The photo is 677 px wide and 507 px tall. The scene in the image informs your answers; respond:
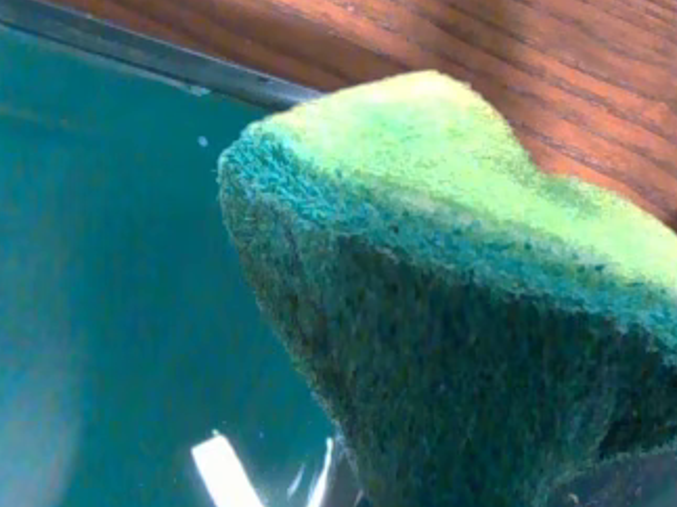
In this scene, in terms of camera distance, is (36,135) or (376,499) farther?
(36,135)

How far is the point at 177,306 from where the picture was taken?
0.250 metres

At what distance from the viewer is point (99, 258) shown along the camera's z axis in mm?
250

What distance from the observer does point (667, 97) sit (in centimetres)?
23.5

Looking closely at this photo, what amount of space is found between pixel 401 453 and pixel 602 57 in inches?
8.30

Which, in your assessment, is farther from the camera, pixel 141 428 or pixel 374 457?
pixel 141 428

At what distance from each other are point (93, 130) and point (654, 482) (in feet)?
0.785

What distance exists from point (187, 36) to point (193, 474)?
154mm

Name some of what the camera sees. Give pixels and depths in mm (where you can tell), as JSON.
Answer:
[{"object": "rectangular tray", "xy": [24, 304], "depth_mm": 253}, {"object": "sponge", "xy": [462, 304]}]

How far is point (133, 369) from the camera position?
25.3cm

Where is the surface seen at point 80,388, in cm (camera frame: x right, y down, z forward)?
(-8.9, 4.8, 25.4)

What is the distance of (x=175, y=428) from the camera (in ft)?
0.833

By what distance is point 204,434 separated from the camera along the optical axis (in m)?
0.253

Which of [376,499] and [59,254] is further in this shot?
[59,254]

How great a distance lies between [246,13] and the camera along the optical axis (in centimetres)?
24.2

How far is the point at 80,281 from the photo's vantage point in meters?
0.251

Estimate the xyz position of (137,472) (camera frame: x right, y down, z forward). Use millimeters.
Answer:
(-71, 79, 256)

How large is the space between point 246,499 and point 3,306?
4.24 inches
